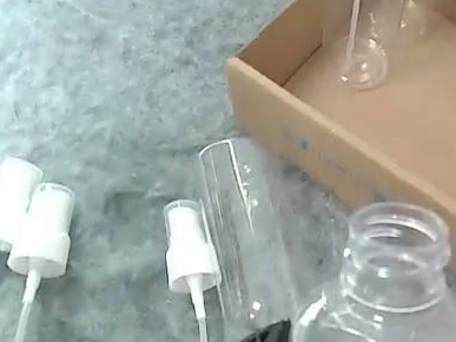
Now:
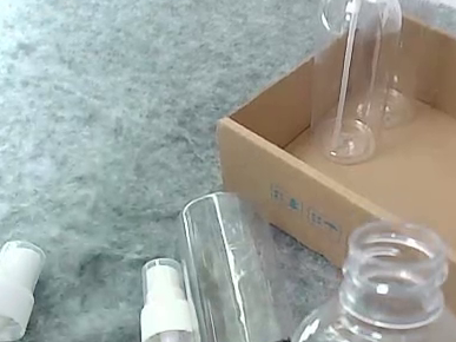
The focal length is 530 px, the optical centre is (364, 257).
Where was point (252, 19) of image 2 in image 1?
out of view
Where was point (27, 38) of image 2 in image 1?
out of view
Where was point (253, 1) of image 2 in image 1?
out of view
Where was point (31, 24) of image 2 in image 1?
out of view
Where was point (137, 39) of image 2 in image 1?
out of view
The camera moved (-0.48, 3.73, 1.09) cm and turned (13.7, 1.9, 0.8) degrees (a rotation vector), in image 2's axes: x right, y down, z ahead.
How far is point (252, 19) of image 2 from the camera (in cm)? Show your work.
Same point in image 1: out of view, so can't triangulate
Depth by eye: about 43.2 cm
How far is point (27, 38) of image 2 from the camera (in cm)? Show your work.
Same point in image 1: out of view, so can't triangulate
Depth by eye: about 37.8 cm
